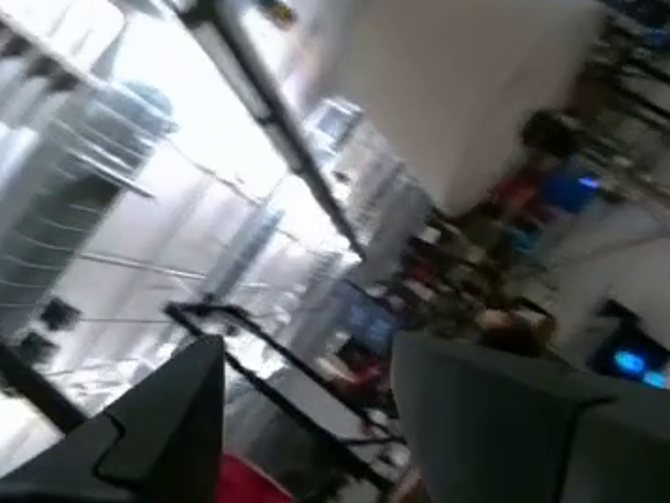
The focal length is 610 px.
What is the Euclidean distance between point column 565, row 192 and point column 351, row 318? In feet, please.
9.0 ft.

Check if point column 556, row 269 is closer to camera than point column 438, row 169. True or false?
False.

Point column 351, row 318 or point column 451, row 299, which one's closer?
Point column 351, row 318.

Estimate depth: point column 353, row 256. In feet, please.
17.2 ft.

